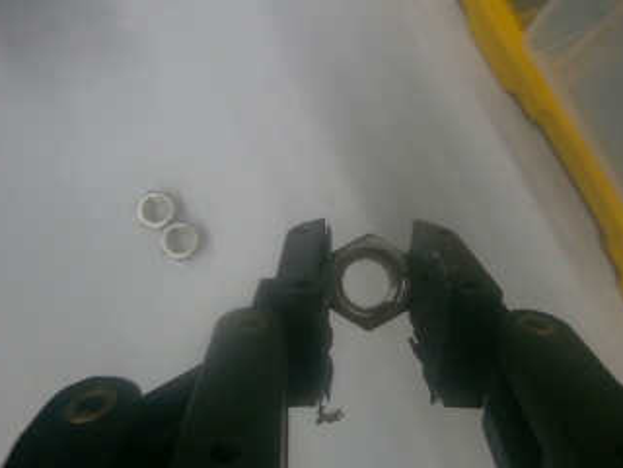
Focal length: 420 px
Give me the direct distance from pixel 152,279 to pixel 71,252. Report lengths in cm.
roughly 5.0 cm
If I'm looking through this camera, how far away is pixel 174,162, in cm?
roughly 25.8 cm
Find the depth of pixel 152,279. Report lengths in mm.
roughly 247 mm
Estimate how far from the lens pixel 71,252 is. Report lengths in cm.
roughly 24.8 cm
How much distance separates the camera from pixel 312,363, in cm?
roughly 8.1 cm
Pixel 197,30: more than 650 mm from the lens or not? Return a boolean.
false
